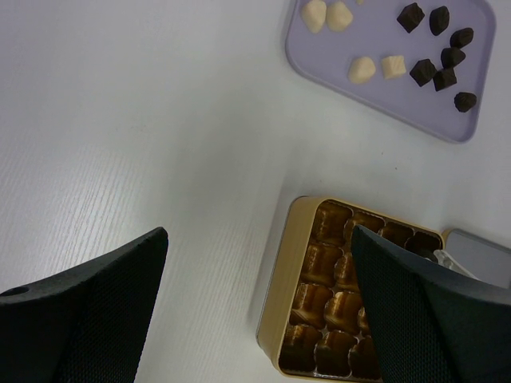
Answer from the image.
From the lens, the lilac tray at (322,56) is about 37.1 centimetres away.
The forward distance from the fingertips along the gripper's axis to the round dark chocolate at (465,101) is 29.3 centimetres.
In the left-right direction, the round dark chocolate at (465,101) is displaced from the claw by 29.0 centimetres to the right.
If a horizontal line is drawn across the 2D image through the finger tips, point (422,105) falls above it.
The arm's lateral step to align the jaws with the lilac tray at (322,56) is 7.6 centimetres to the right.
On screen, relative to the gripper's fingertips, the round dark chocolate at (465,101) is higher.
